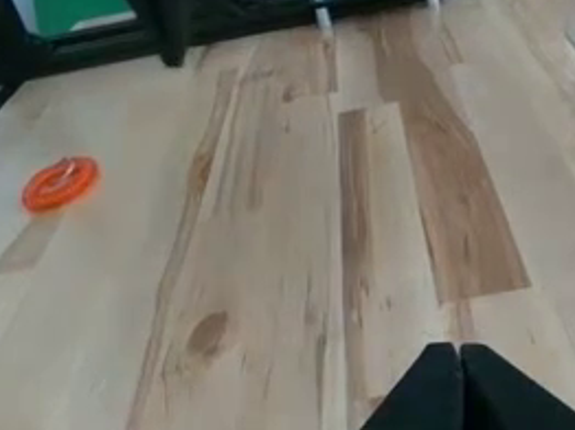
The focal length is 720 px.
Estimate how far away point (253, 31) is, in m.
0.730
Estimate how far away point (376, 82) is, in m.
0.569
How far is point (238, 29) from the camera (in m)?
0.730
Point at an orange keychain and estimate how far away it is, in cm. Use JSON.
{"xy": [62, 183], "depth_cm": 50.1}
